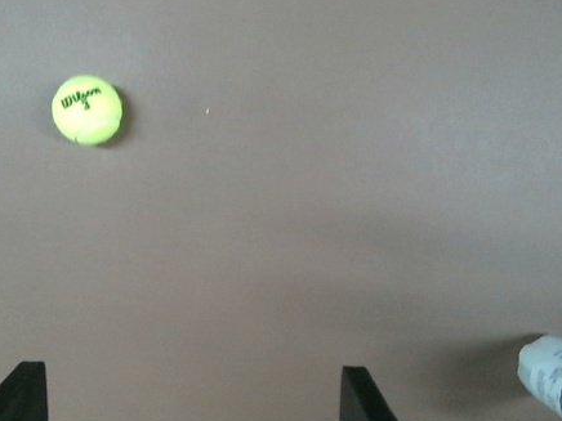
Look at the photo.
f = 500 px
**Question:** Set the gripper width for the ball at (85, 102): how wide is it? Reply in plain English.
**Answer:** I'd say 0.067 m.

